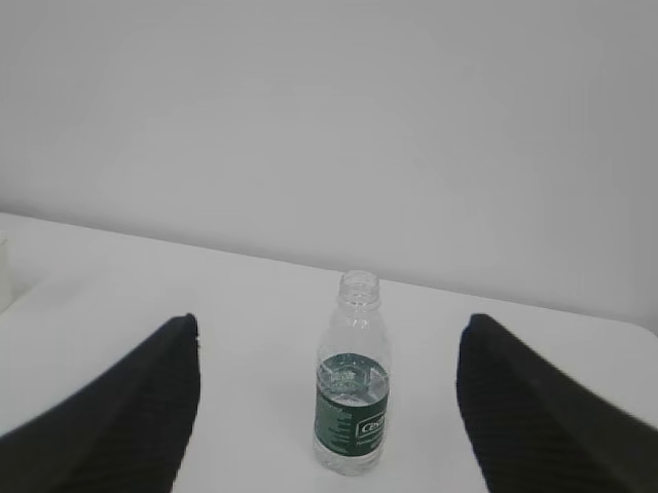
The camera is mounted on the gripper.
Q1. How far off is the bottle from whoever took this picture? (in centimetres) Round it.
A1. Approx. 38 centimeters.

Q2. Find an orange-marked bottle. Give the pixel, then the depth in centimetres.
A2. There isn't an orange-marked bottle in this view.

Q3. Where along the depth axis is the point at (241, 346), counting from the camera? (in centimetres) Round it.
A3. Approx. 55 centimeters.

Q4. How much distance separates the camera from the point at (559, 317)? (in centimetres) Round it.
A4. Approx. 63 centimeters.

